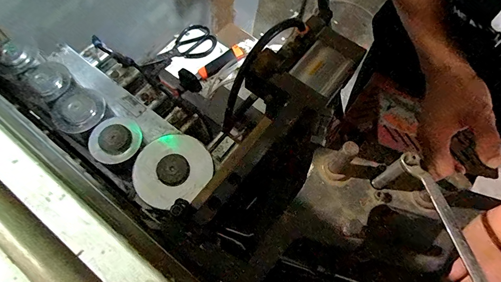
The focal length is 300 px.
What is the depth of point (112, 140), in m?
0.385
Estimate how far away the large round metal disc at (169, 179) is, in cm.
37.1
